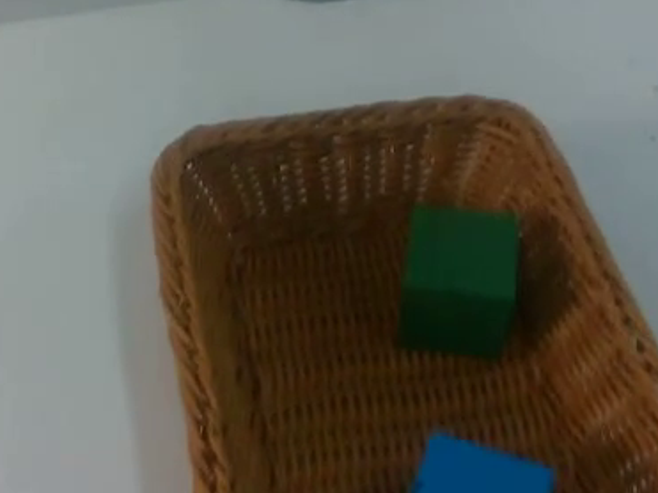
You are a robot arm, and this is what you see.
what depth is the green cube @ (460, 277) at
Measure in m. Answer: 0.479
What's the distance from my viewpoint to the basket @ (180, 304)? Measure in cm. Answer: 45.9
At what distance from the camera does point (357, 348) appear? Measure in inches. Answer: 20.2
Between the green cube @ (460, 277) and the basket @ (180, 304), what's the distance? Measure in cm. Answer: 12.3
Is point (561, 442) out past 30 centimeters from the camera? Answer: yes
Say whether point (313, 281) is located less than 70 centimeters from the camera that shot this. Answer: yes
